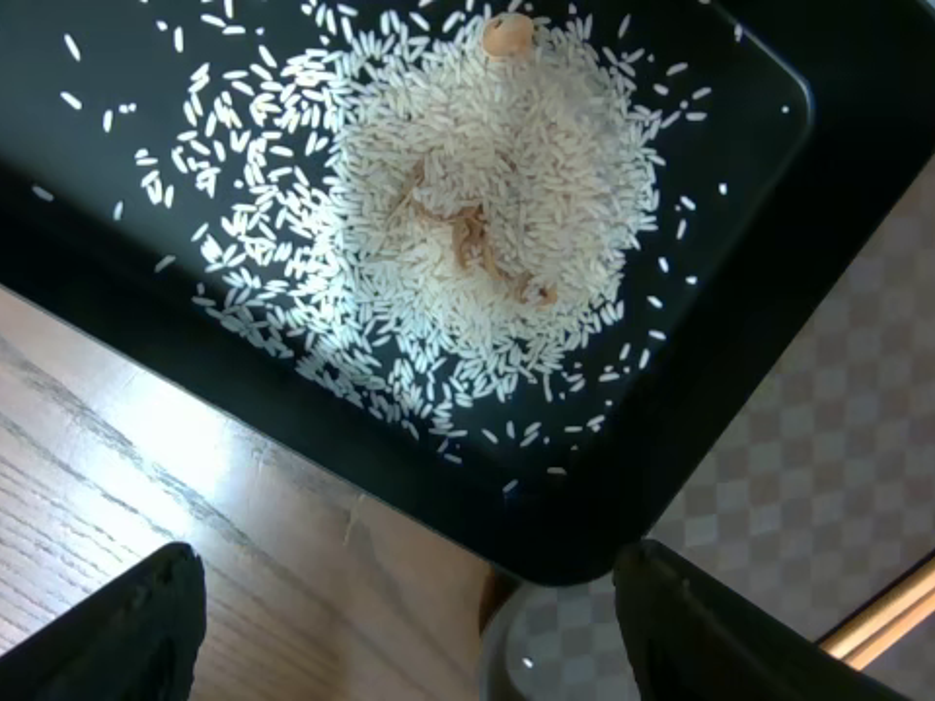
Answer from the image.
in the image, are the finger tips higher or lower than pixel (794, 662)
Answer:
The finger tips are higher in the image.
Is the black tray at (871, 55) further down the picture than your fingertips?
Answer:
No.
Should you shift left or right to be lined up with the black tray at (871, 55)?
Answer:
It's right for the black tray at (871, 55).
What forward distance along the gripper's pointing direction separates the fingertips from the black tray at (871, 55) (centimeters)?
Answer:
I'd say 12.6 cm.
